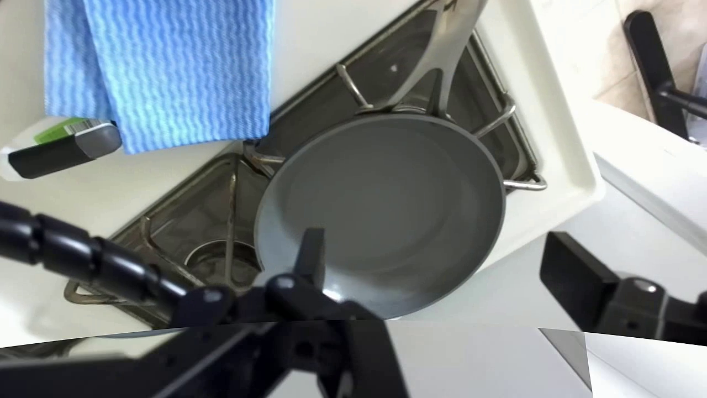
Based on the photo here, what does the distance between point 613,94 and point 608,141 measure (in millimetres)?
1170

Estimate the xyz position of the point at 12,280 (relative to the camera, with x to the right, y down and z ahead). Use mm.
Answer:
(-333, 77, 393)

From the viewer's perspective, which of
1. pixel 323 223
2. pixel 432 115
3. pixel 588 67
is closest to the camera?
pixel 432 115

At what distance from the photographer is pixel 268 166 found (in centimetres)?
35.8

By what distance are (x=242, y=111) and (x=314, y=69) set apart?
0.220 feet

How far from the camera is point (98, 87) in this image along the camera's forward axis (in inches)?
11.20

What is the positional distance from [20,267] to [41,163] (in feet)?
0.60

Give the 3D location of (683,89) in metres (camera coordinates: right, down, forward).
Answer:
(1.185, -0.404, 1.473)

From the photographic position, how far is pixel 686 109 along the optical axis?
1323 millimetres

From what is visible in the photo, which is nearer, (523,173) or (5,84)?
(5,84)

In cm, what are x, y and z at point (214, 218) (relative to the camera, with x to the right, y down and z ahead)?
(-13.8, 1.7, 39.2)

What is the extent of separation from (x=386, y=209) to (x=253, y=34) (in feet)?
0.67

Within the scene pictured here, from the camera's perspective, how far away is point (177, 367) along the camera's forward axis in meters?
0.08

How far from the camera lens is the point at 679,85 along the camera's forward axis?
1.46 metres

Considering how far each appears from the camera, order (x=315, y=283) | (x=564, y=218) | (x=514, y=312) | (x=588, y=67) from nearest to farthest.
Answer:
(x=315, y=283), (x=564, y=218), (x=514, y=312), (x=588, y=67)

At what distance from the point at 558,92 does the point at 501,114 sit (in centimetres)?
5.5

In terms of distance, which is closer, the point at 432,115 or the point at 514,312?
the point at 432,115

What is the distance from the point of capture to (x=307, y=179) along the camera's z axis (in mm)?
355

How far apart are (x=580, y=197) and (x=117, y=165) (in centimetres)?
45.9

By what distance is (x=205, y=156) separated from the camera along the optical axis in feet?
1.16

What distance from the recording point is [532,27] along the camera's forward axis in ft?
1.09

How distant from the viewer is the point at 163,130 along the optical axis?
30.8 centimetres

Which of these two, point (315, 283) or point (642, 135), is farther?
point (642, 135)
